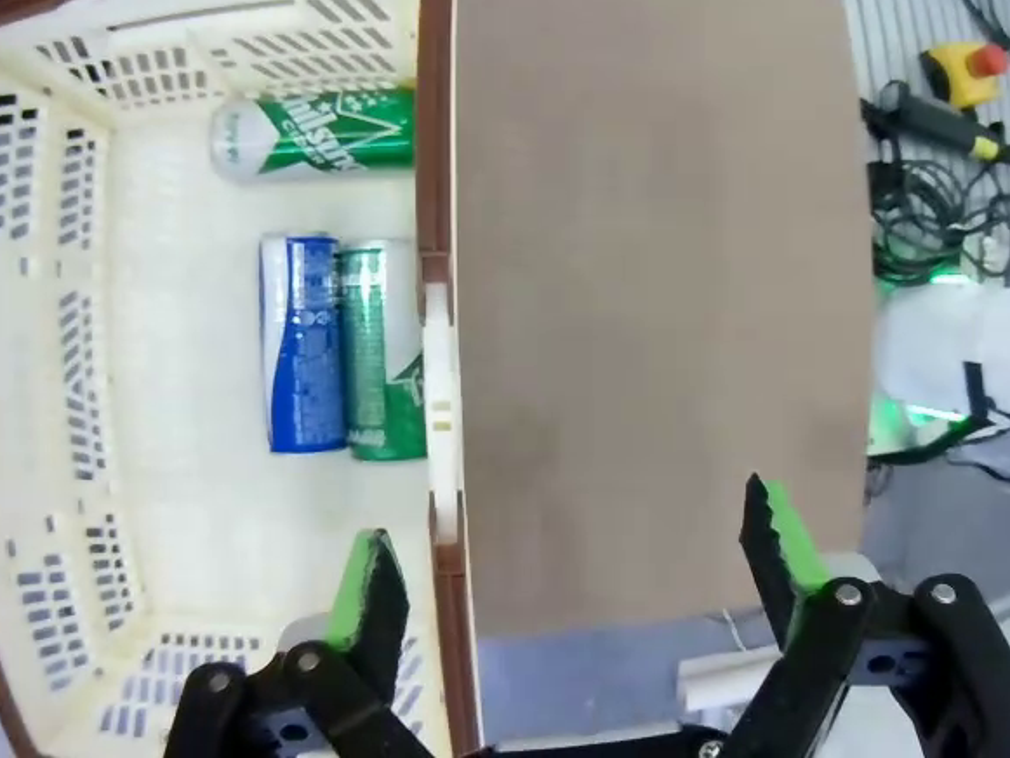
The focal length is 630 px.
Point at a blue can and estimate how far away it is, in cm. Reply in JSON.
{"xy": [303, 343], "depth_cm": 35.0}
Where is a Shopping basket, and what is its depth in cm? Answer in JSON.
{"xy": [435, 96], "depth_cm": 20.7}
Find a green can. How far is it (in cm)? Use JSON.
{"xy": [381, 350], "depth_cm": 36.3}
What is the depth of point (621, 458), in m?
0.44
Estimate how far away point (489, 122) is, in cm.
40.7
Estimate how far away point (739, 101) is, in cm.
43.6
